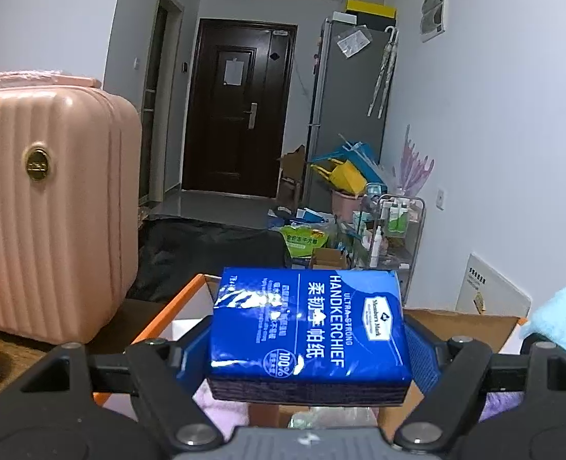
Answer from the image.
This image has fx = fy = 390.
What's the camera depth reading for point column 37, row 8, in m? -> Seen from the camera, point column 37, row 8 lies at a depth of 1.97 metres.
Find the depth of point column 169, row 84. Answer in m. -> The depth of point column 169, row 84 is 3.51 metres.
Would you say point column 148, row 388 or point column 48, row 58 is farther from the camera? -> Given point column 148, row 388 and point column 48, row 58, the farther one from the lens is point column 48, row 58.
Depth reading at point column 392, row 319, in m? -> The distance between the lens and point column 392, row 319 is 0.13 metres.
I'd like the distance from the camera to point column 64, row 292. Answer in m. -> Looking through the camera, point column 64, row 292 is about 0.28 metres away.
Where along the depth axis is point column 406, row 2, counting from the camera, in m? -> Seen from the camera, point column 406, row 2 lies at a depth of 2.29 metres.
